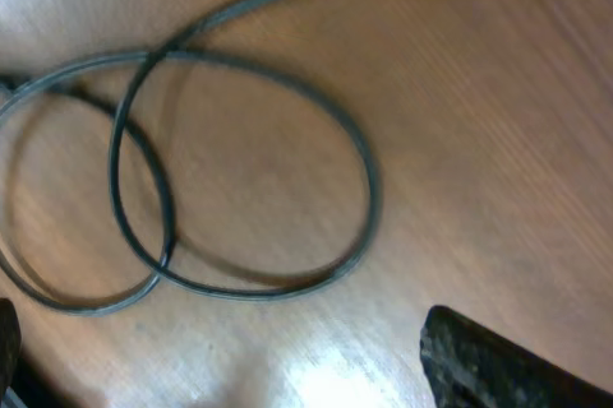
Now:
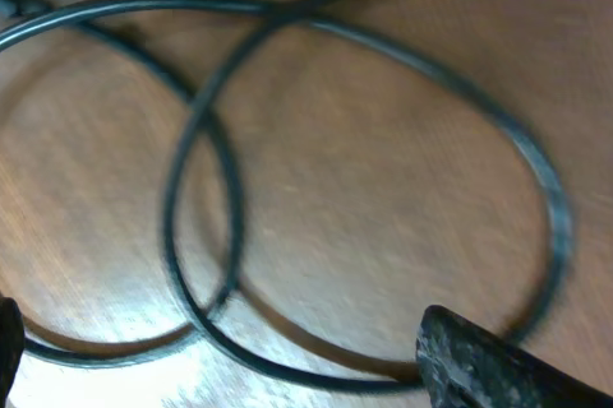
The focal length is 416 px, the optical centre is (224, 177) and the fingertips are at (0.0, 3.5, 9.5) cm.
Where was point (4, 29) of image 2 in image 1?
[6, 101]
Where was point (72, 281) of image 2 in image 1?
[76, 256]
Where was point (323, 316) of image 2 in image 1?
[238, 251]
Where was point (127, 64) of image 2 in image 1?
[81, 106]
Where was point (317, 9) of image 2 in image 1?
[178, 45]
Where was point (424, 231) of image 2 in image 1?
[286, 178]
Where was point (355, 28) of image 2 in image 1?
[207, 55]
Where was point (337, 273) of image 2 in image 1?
[240, 218]
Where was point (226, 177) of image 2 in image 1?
[151, 165]
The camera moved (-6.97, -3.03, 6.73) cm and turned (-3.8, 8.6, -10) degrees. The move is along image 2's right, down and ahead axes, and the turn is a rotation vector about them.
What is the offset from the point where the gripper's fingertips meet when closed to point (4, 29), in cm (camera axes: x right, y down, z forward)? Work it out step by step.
Same point in image 1: (6, 101)
Lens distortion: small
With the camera's turn undone = (6, 101) rotated by (3.8, -8.6, 10) degrees = (-64, 16)
Shift in x = -64 - 4 = -68 px
Pixels from centre = -64 - 224 = -288 px
Depth = (focal length * move right - pixels from centre * move ahead) / shift = (416 * (-6.97) - (-288) * 6.73) / (-68) = (-2899.52 - (-1938.24)) / (-68) = -961.28 / (-68) = 14.1 cm
Right of the camera = (x - centre x) * depth / focal length = (4 - 224) * 14.1 / 416 = -7.5 cm
Down from the camera = (y - centre y) * depth / focal length = (29 - 177) * 14.1 / 416 = -5.0 cm
From the fingertips = (right, down, depth) - fingertips = (-7.5, -5.0, 14.1) - (0.0, 3.5, 9.5) = (-7.5, -8.5, 4.6) cm
Between the fingers? no
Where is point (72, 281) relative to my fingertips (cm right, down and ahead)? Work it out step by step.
Same point in image 1: (76, 256)
Lens distortion: small
With the camera's turn undone = (76, 256) rotated by (3.8, -8.6, 10) degrees = (-7, 198)
Shift in y = 198 - 281 = -83 px
Pixels from centre = 198 - 177 = 21 px
Depth = (focal length * move down - pixels from centre * move ahead) / shift = (416 * (-3.03) - 21 * 6.73) / (-83) = (-1260.48 - 141.33) / (-83) = -1401.81 / (-83) = 16.9 cm
Right of the camera = (x - centre x) * depth / focal length = (72 - 224) * 16.9 / 416 = -6.2 cm
Down from the camera = (y - centre y) * depth / focal length = (281 - 177) * 16.9 / 416 = 4.2 cm
From the fingertips = (right, down, depth) - fingertips = (-6.2, 4.2, 16.9) - (0.0, 3.5, 9.5) = (-6.2, 0.7, 7.4) cm
Between the fingers? no
